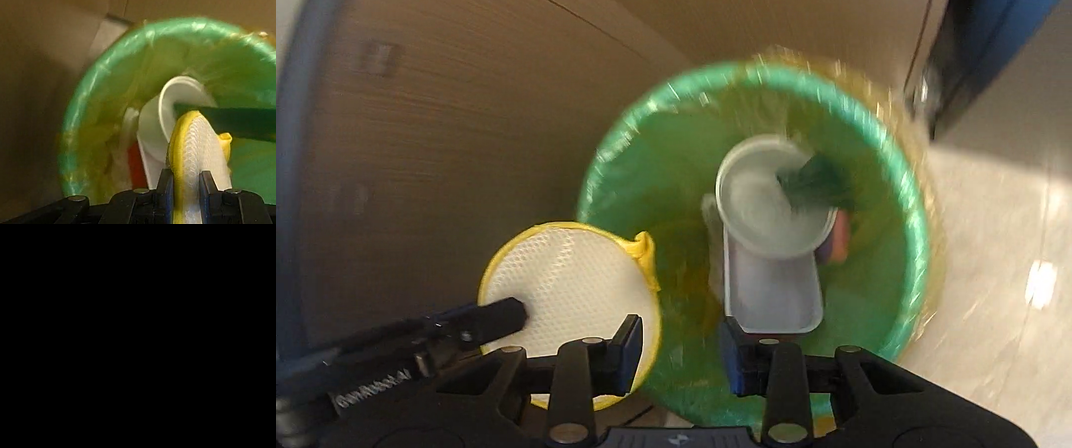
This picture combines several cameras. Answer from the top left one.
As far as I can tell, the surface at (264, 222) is 78mm from the camera.
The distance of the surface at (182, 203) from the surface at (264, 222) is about 64mm.
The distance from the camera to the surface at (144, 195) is 106mm.
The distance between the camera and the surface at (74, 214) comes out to 91mm.
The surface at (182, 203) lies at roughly 139mm from the camera.
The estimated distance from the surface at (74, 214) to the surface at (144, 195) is 28mm.
